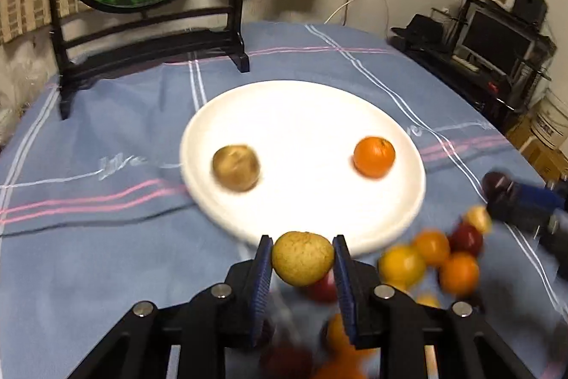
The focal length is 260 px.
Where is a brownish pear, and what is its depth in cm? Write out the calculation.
Position in the image: (236, 168)
Edge pixels: (212, 168), (260, 168)
Span in the image = 260 - 212 = 48 px
True span ≈ 4.3 cm
Distance from the camera = focal length * true span / span in the image = 260 * 4.3 / 48 = 23.3 cm
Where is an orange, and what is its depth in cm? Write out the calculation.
Position in the image: (374, 156)
Edge pixels: (367, 178), (380, 137)
Span in the image = sqrt((380 - 367)^2 + (178 - 137)^2) = 43 px
True span ≈ 4.6 cm
Distance from the camera = focal length * true span / span in the image = 260 * 4.6 / 43 = 27.8 cm
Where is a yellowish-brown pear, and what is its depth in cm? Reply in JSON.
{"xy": [302, 257], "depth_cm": 10.7}
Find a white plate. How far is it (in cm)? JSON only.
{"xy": [301, 118], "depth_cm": 33.5}
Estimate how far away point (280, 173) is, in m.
0.267
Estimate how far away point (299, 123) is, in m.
0.329
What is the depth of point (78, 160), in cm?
23.5
